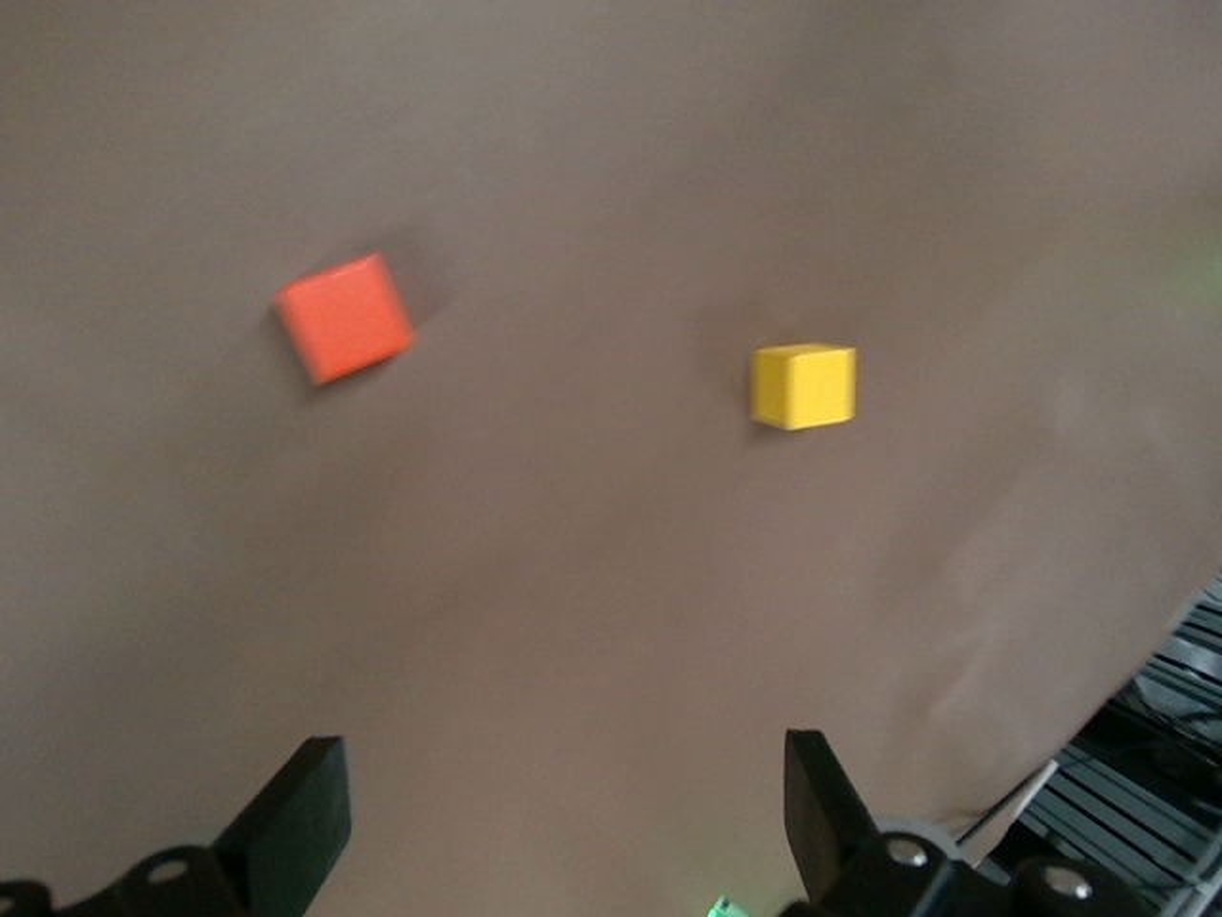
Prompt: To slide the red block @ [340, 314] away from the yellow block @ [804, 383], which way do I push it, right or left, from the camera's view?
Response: left

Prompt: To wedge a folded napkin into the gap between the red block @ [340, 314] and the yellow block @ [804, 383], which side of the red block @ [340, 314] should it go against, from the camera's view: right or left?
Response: right

